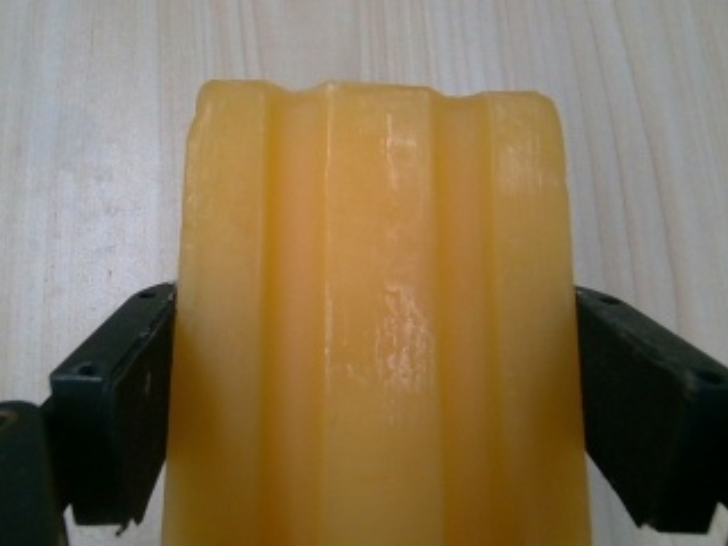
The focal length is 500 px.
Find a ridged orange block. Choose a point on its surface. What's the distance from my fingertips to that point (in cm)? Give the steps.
Where the fingertips would meet: pixel (359, 301), depth ≈ 11.2 cm
Ridged orange block: pixel (376, 417), depth ≈ 7.4 cm
Ahead = object depth - fingertip depth = 7.4 - 11.2 = -3.8 cm
Right of the fingertips ≈ 0.0 cm
Down from the fingertips ≈ 1.5 cm
Total distance = √(ahead² + right² + down²) = √((-3.8)² + 0.0² + 1.5²) = 4.1 cm
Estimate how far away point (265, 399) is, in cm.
7.7
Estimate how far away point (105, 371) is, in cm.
6.4
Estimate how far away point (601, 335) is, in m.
0.077
